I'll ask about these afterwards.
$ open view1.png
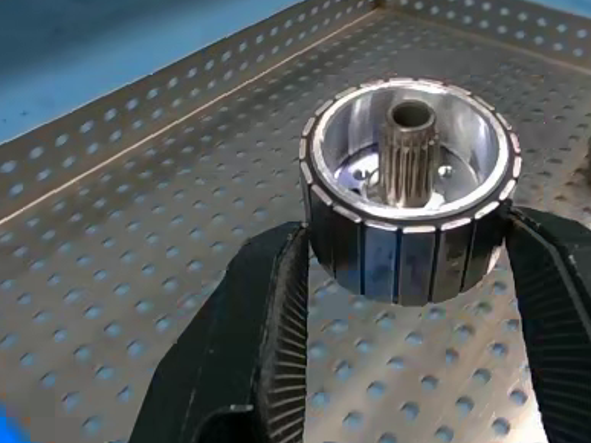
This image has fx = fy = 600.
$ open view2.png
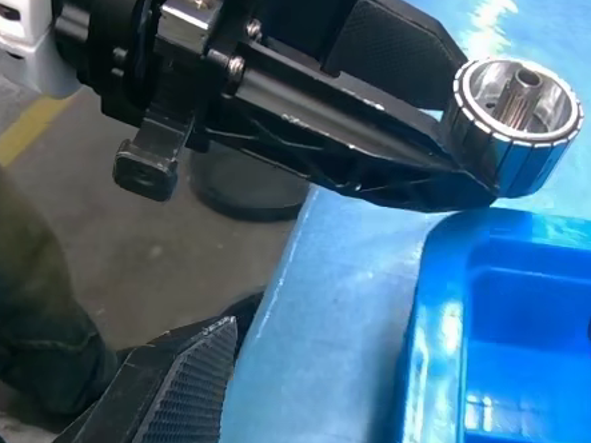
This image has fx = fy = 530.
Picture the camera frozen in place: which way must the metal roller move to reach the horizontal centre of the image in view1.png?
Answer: Left
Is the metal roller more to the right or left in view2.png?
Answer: Right
